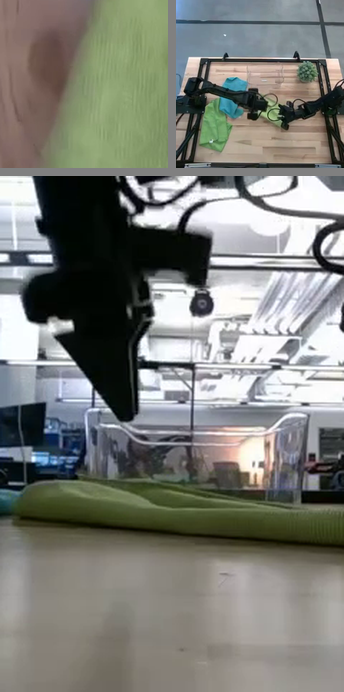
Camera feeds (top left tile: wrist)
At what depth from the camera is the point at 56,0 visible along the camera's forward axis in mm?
186

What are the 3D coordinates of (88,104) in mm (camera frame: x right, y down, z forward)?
(2, 9, 153)

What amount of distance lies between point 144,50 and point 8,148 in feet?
0.227

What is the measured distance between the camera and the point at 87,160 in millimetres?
144

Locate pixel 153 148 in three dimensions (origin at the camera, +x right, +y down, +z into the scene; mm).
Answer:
(27, 25, 140)

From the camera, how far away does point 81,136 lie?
0.487 ft

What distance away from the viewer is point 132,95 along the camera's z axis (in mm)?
152

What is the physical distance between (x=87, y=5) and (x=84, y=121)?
59 millimetres

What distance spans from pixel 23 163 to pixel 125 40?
0.067m

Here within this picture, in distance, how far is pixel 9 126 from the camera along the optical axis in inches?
6.34

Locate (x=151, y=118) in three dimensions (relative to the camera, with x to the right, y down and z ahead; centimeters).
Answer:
(2.7, 1.4, 14.6)

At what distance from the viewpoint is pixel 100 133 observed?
0.147m

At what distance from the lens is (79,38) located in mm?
173

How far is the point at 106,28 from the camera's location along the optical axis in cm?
16.7

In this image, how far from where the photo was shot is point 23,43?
0.179 meters
